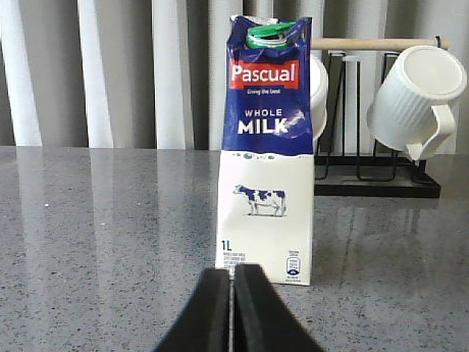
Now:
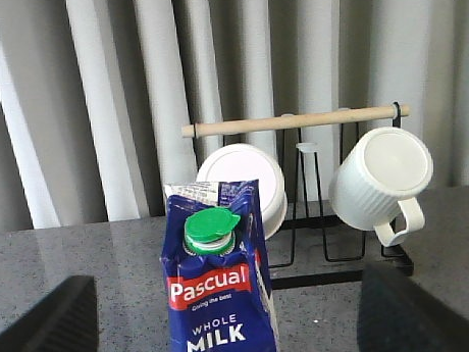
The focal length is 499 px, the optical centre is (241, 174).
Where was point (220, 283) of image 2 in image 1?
[273, 77]
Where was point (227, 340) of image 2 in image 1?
[272, 130]
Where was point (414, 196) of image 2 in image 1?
[447, 105]
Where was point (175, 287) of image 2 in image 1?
[236, 68]
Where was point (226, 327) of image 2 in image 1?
[273, 118]
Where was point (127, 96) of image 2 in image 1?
[190, 31]
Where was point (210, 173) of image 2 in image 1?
hidden
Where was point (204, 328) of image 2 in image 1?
[255, 113]
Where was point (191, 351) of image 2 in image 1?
[241, 131]
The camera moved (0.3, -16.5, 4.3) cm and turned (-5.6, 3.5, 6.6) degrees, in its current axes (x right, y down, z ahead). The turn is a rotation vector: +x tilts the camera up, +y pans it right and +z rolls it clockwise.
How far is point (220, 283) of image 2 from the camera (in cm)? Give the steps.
Match in image 1: (273, 77)
Lens distortion: small
Without the rotation = (273, 77) rotated by (5.6, -3.5, -6.6) degrees = (228, 24)
Disparity in y = 24 - 283 = -259 px
Pixels from centre = 24 - 174 = -150 px
Depth = (focal length · move down - pixels from centre · move ahead) / disparity = (499 · (-16.5) - (-150) · 4.3) / (-259) = (-8233.5 - (-645)) / (-259) = -7588.5 / (-259) = 29.3 cm
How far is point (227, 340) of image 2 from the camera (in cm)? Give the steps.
Match in image 1: (272, 130)
Lens distortion: small
Without the rotation = (272, 130) rotated by (5.6, -3.5, -6.6) degrees = (234, 79)
Disparity in y = 79 - 340 = -261 px
Pixels from centre = 79 - 174 = -95 px
Depth = (focal length · move down - pixels from centre · move ahead) / disparity = (499 · (-16.5) - (-95) · 4.3) / (-261) = (-8233.5 - (-408.5)) / (-261) = -7825 / (-261) = 30.0 cm
